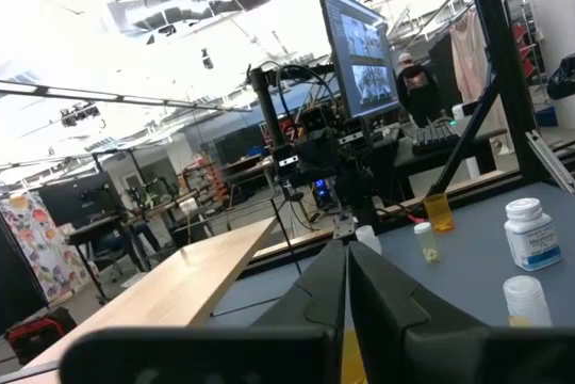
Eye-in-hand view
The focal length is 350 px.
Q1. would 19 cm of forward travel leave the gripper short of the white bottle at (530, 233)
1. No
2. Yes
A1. 2

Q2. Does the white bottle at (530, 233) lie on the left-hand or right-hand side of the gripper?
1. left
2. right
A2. 2

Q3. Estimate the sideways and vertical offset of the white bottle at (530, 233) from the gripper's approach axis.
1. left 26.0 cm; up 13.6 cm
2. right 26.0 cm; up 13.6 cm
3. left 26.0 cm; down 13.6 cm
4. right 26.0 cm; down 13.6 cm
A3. 4

